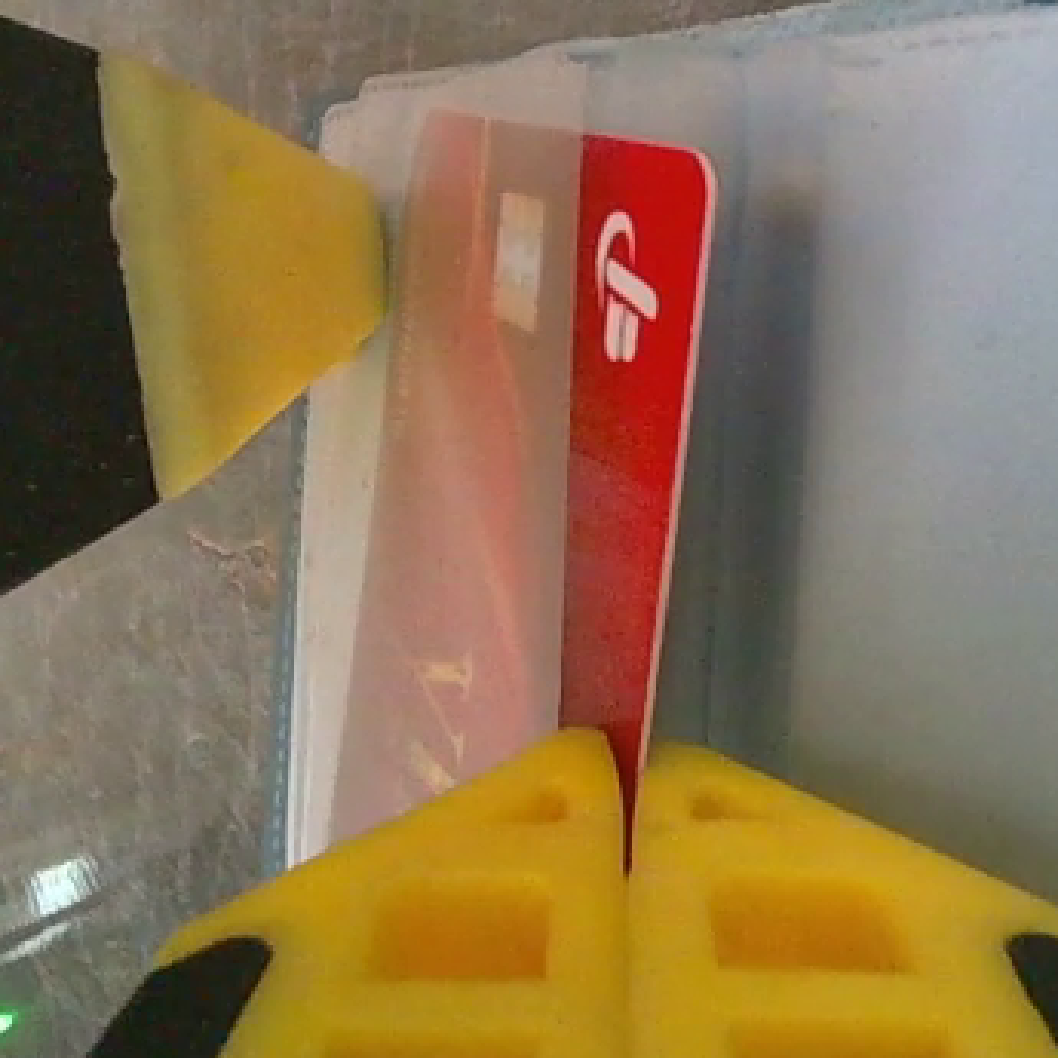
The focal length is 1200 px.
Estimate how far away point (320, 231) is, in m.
0.114
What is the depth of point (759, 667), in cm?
9.7
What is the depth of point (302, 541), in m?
0.162
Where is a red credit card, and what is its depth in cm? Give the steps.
Pixel: (642, 191)
Edges: (618, 761), (649, 145)
Size in the image = √((649 − 618)² + (761 − 145)²) = 617 px
Actual size ≈ 4.5 cm
Depth = focal length × actual size / size in the image = 1200 × 4.5 / 617 = 8.8 cm
